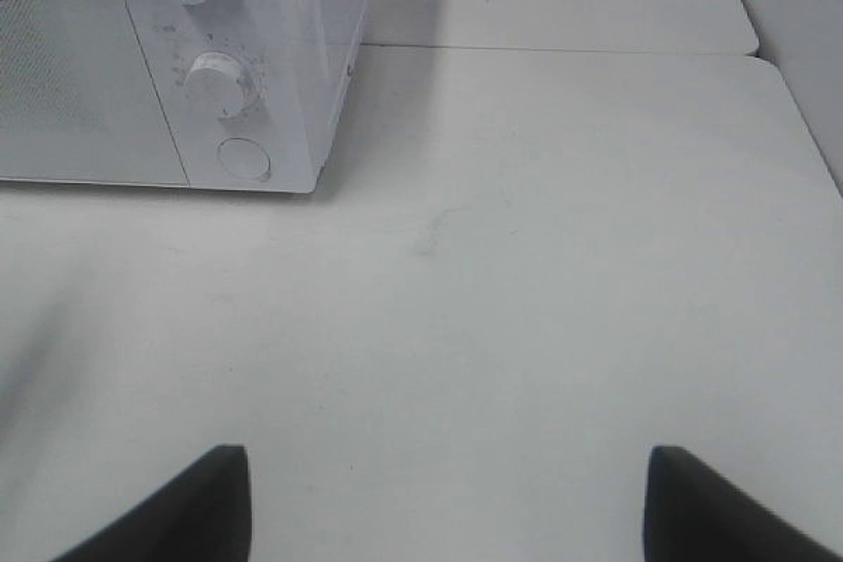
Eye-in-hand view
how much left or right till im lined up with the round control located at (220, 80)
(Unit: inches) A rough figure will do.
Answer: Left 5 inches
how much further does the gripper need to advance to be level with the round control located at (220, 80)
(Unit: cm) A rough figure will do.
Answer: 36 centimeters
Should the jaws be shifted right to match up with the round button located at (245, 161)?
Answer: Nope
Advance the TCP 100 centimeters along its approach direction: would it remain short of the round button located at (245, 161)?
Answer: Nope
